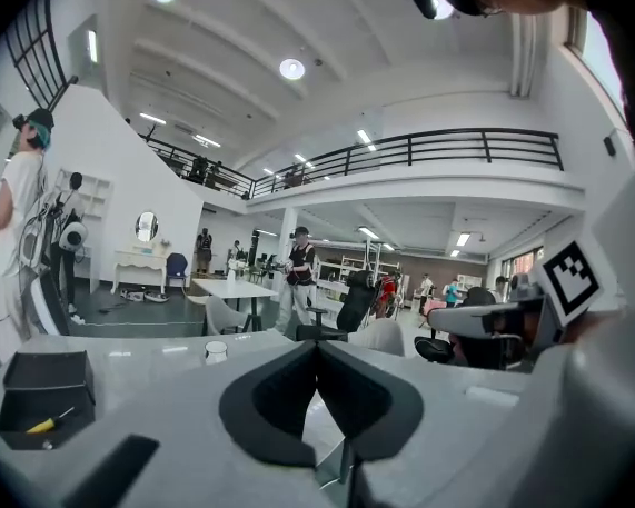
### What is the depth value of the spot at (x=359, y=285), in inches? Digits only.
65.0

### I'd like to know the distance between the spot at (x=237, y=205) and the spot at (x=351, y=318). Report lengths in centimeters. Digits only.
515.5

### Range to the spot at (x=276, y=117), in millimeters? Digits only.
4845

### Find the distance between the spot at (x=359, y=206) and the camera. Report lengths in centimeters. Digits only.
350.5

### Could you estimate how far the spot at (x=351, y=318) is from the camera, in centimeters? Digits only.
152.7

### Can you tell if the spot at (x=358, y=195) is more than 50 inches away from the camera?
yes

